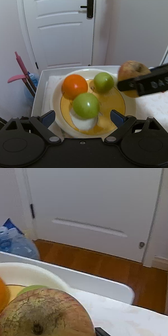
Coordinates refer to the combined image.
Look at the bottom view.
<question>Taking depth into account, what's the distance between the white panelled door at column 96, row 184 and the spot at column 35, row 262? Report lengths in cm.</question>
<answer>Around 93 centimetres</answer>
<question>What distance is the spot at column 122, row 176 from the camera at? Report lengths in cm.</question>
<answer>Around 103 centimetres</answer>
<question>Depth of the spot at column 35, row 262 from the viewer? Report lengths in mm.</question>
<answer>Around 272 millimetres</answer>
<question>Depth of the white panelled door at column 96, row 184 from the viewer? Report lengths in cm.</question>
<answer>Around 111 centimetres</answer>
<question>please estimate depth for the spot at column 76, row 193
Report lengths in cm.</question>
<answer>Around 118 centimetres</answer>
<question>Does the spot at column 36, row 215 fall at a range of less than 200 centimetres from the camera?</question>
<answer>Yes</answer>
